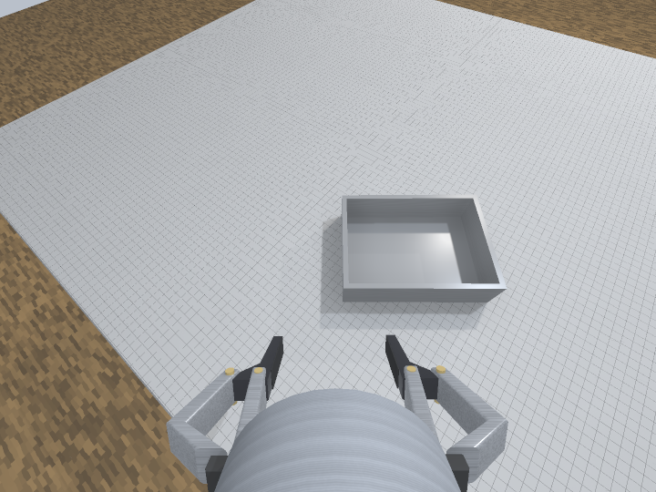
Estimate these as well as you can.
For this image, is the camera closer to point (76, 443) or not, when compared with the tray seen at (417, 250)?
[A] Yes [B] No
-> B
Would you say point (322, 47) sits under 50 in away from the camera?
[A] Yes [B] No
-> A
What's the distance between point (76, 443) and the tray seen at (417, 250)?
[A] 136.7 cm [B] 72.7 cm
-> A
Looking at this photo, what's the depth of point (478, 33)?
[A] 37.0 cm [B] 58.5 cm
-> B
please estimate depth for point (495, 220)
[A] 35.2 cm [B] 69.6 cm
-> A
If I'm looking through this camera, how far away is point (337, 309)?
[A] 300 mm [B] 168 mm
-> A
